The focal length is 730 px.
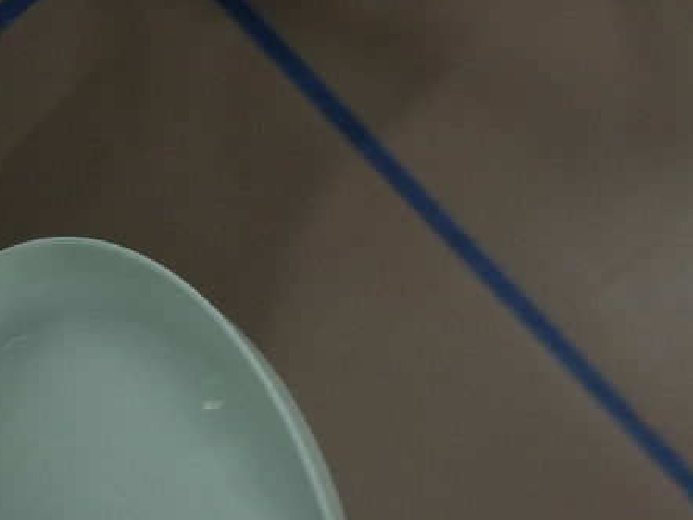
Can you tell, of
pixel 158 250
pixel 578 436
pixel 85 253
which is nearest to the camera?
pixel 85 253

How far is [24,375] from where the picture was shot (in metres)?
0.218

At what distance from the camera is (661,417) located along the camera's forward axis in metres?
0.323

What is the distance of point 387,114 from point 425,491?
15.8 cm

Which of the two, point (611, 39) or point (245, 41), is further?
point (611, 39)

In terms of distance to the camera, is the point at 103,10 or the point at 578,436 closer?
the point at 103,10

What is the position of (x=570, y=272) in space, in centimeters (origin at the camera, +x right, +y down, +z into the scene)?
(9.6, 0.5, 32.0)

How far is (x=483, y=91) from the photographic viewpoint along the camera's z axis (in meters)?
0.318

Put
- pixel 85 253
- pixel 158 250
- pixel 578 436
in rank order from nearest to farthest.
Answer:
1. pixel 85 253
2. pixel 158 250
3. pixel 578 436

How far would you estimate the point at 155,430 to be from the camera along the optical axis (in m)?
0.200

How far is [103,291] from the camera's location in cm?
20.7

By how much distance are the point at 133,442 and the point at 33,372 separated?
1.64 inches

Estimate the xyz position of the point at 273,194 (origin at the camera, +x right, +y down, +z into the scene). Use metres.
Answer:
(-0.031, -0.028, 0.304)

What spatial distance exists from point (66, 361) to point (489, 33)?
22.3 centimetres

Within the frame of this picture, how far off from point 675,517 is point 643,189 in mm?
141

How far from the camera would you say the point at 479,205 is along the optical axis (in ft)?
1.035

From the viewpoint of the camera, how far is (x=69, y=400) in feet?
0.691

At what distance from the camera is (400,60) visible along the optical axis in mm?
313

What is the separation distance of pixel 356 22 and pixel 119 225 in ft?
0.438

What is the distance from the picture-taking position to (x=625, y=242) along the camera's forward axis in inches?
12.77

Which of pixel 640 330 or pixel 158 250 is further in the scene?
pixel 640 330

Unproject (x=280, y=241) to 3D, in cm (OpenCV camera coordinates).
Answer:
(-2.8, -0.8, 30.3)

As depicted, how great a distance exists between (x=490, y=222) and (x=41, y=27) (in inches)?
8.17
